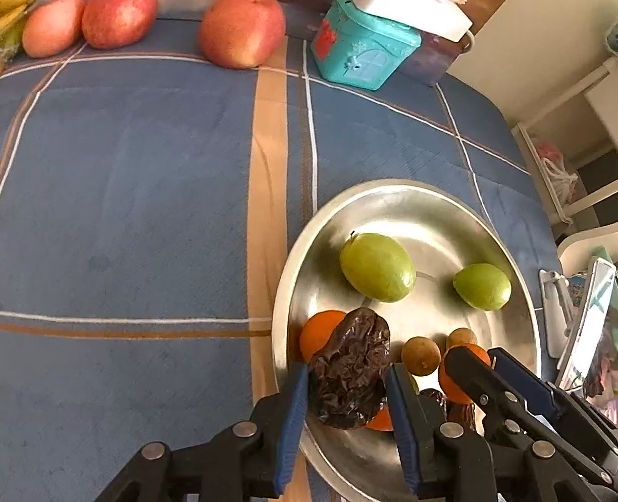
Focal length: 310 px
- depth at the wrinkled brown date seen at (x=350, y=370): 119 mm.
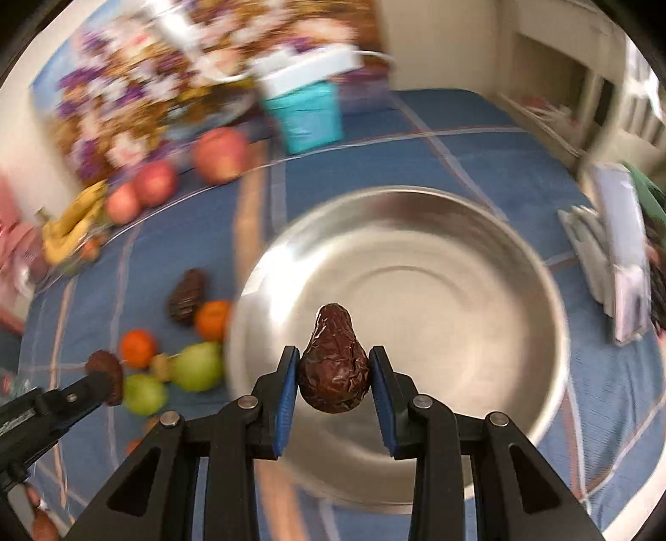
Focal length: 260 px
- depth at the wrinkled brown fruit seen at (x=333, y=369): 96 mm.
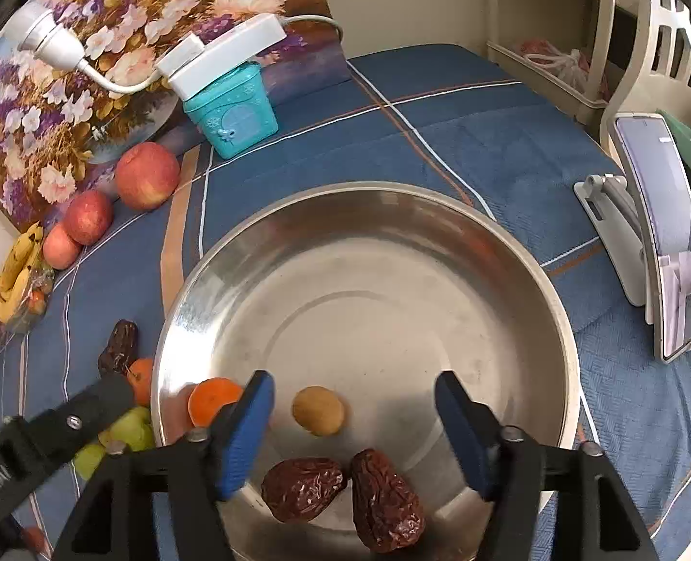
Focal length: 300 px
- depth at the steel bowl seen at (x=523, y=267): 131 mm.
